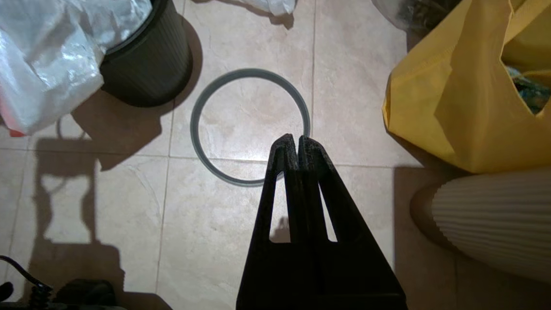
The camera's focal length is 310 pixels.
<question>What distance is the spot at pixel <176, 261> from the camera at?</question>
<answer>625 mm.</answer>
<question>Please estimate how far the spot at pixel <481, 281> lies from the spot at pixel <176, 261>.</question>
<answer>621 mm.</answer>
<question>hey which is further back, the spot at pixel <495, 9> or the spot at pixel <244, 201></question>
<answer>The spot at pixel <244, 201>.</answer>
